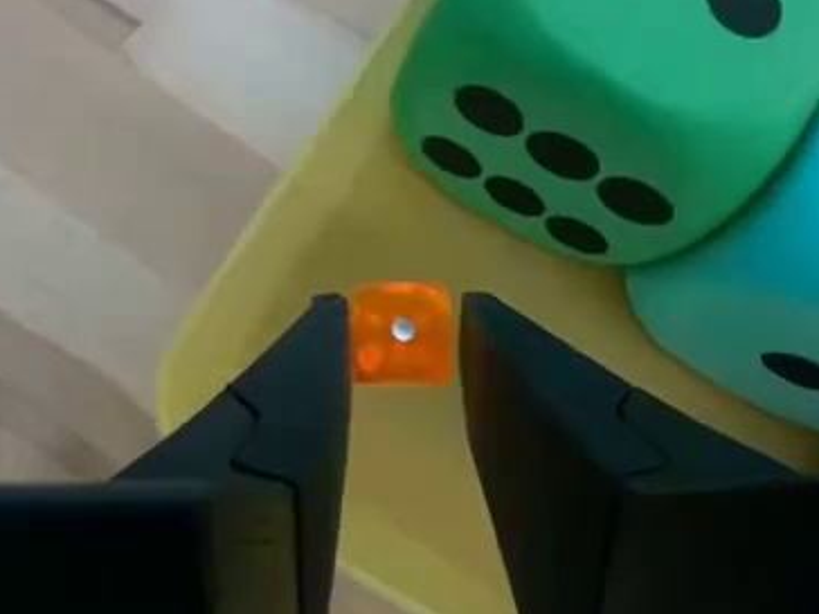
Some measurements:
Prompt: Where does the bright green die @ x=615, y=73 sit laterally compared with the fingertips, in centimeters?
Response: 4.0 cm right, more or less.

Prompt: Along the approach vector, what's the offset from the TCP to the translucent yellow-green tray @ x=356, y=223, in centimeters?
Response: The translucent yellow-green tray @ x=356, y=223 is 9.8 cm ahead.

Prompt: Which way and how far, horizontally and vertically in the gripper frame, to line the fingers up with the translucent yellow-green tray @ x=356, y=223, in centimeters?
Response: Move 0.9 cm left and 2.0 cm down.

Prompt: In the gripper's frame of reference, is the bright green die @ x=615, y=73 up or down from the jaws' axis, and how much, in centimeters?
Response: It's 3.1 cm up in the gripper's frame.

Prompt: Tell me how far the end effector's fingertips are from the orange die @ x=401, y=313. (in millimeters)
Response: I'd put it at 7 mm.

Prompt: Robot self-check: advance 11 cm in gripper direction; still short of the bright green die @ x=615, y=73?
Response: no

